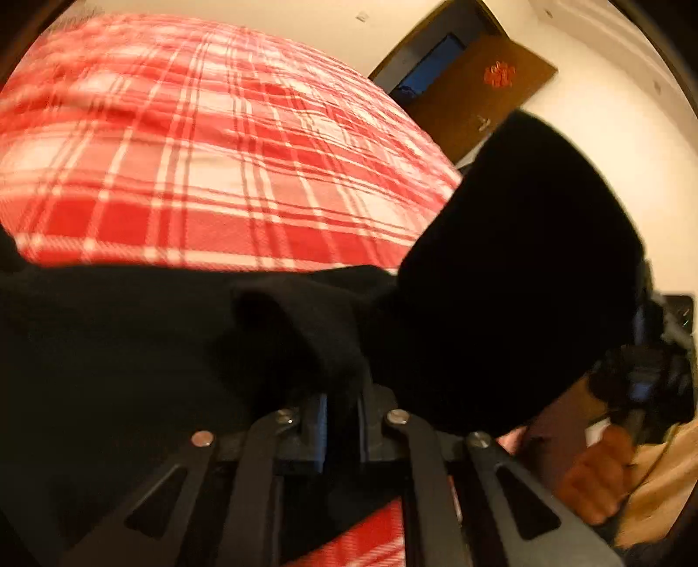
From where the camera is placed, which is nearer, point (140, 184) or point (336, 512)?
point (336, 512)

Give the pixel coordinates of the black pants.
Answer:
(502, 271)

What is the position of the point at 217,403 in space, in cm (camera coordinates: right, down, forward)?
(-5.4, 4.6, 10.2)

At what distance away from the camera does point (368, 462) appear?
6.4cm

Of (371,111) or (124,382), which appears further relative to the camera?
(371,111)

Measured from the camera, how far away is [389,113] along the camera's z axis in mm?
692

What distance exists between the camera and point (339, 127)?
354 millimetres

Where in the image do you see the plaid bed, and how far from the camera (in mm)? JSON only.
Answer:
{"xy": [196, 153], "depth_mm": 173}

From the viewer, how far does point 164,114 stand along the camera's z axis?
0.554ft

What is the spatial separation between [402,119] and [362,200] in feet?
2.347

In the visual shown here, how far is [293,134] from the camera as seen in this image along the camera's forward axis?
27.3 centimetres

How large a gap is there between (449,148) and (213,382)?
9.265 ft

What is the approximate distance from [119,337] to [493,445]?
149mm

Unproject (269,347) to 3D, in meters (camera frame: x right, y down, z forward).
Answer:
(-0.032, 0.023, 0.118)

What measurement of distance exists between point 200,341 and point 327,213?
156 mm

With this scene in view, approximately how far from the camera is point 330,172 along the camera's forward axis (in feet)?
0.865

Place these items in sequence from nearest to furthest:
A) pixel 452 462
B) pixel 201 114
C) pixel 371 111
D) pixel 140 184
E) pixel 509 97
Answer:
pixel 452 462 → pixel 140 184 → pixel 201 114 → pixel 371 111 → pixel 509 97

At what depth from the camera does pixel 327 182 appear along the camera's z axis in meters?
0.249

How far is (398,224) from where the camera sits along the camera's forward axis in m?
0.280
